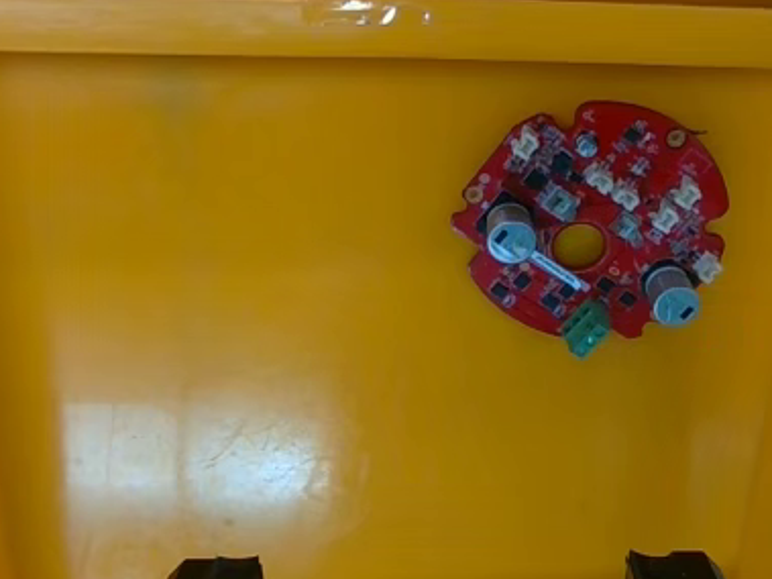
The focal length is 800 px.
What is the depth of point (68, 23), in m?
0.191
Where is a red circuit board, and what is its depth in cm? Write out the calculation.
Pixel: (540, 166)
Edges: (455, 214), (711, 221)
Size in the image = sqrt((711 - 455)^2 + (221 - 214)^2) = 256 px
Actual size: about 8.8 cm
Depth = focal length * actual size / size in the image = 800 * 8.8 / 256 = 27.5 cm
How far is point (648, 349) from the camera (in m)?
0.306
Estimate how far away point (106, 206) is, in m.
0.270
